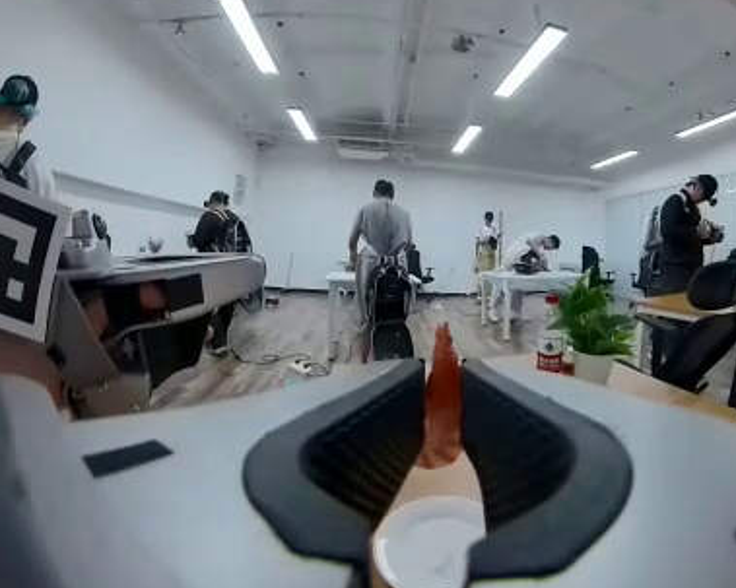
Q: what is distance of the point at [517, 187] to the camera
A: 17.8 feet.
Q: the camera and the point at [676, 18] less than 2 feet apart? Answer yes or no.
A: No.
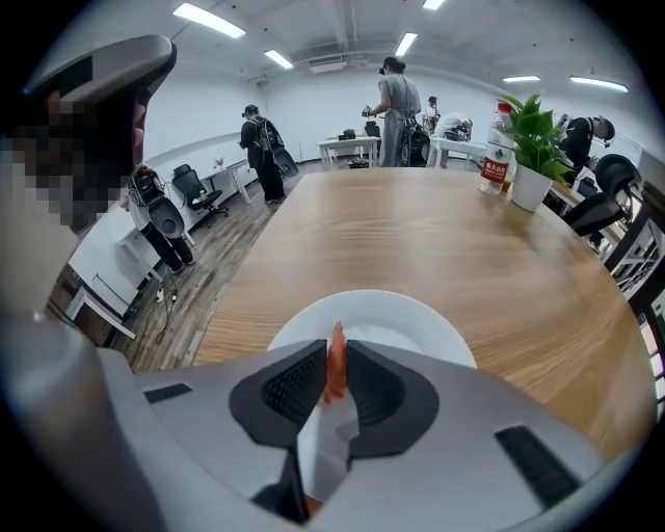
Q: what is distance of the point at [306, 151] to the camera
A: 15.4 feet.
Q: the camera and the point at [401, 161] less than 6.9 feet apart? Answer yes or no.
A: Yes.
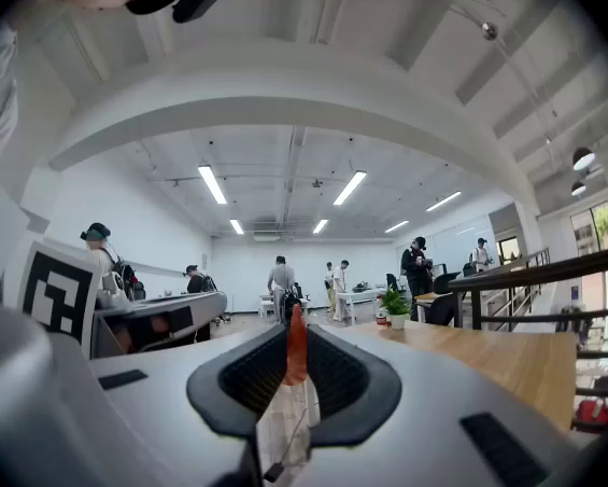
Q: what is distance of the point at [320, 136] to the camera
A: 9.0 feet.
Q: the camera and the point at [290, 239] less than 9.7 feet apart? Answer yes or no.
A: No.
